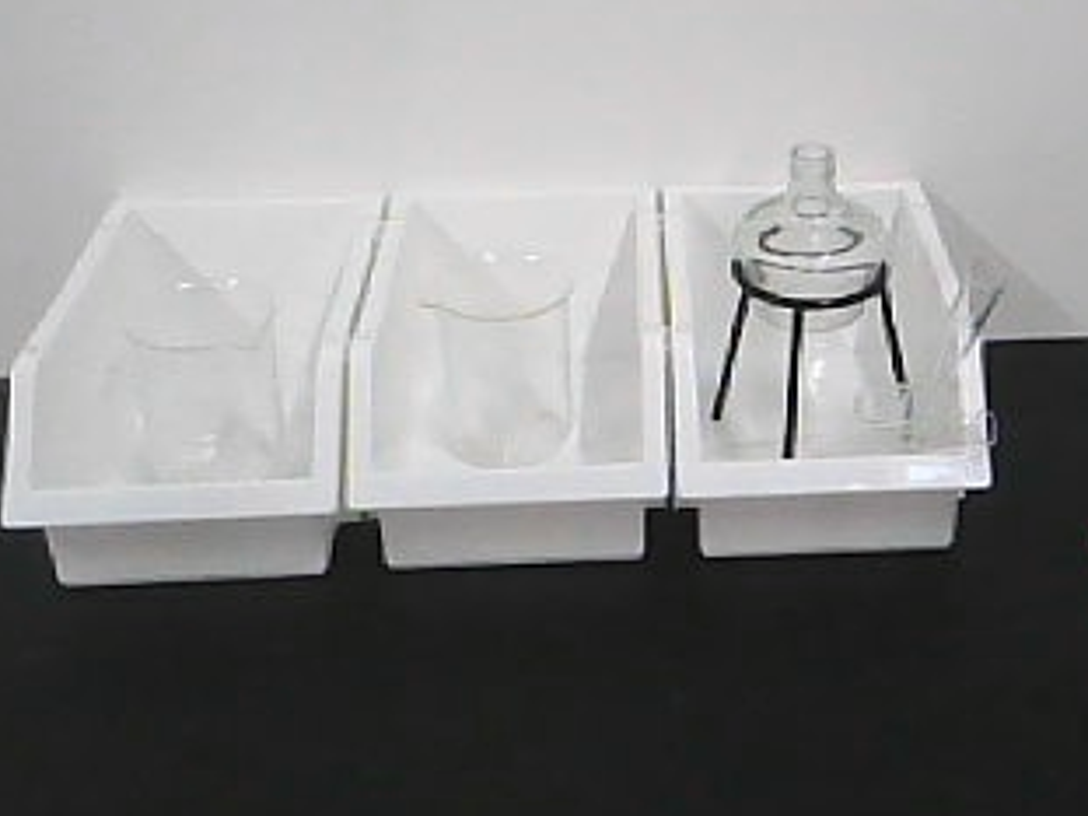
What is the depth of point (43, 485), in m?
0.824
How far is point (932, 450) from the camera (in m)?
0.841
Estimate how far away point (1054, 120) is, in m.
1.014
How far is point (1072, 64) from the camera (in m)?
1.001
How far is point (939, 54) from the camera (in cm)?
99.6
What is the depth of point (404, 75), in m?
0.980
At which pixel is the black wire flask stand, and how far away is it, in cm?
(792, 351), 103.8 cm
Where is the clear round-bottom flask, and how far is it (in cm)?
(806, 260), 89.8 cm
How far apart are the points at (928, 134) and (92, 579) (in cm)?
51.6
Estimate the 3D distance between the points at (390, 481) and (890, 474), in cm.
24.1
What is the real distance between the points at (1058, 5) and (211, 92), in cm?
48.4
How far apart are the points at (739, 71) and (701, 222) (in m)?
0.091
